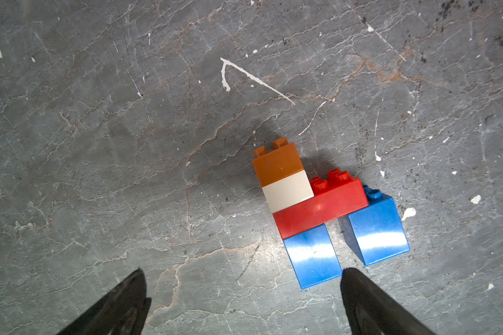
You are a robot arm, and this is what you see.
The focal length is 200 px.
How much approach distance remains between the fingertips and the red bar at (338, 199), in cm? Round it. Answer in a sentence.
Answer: Along the gripper's pointing direction, the red bar at (338, 199) lies ahead of the fingertips by 5 centimeters.
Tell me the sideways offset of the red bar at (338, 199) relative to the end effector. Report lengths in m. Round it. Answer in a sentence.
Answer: To be in line with the red bar at (338, 199), the fingertips should slide 0.06 meters right.
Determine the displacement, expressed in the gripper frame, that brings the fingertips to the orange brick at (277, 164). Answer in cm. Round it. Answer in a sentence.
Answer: In the tool frame, the offset from the fingertips to the orange brick at (277, 164) is 2 centimeters right, 3 centimeters up and 6 centimeters forward.
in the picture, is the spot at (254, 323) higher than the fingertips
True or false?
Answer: False.
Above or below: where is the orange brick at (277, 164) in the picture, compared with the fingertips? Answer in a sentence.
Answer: The orange brick at (277, 164) appears above the fingertips in the picture.
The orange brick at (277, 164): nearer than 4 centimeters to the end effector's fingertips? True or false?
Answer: false
